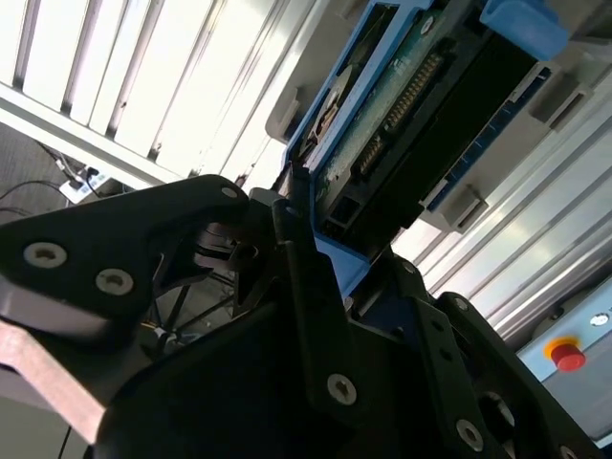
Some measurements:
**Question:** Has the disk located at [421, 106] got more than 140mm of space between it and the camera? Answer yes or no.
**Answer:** No

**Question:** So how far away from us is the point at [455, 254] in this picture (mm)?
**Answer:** I'd say 395mm.

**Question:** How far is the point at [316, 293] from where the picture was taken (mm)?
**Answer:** 85mm.

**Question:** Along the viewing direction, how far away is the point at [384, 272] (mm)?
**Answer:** Its depth is about 126mm.

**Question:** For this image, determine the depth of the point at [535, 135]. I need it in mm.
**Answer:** Its depth is about 318mm.

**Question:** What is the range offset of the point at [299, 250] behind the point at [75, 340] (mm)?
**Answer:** It's 34mm deeper.

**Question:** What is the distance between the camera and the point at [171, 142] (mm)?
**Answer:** 340mm or so.

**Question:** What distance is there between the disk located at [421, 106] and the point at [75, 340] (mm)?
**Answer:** Looks like 100mm.

